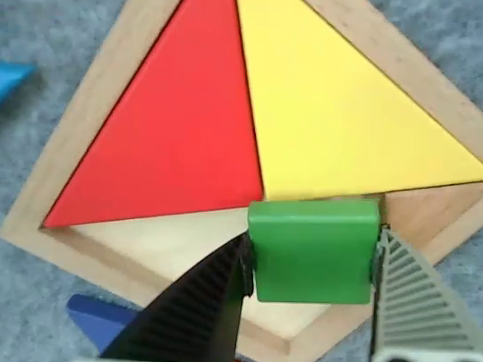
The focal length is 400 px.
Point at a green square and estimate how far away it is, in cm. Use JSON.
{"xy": [310, 271], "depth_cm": 12.5}
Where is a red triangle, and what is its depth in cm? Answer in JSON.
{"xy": [167, 122], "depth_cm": 11.0}
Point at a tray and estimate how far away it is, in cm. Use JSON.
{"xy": [446, 102], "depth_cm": 10.9}
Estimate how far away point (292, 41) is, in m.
0.100
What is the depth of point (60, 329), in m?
0.163
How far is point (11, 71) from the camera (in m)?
0.105
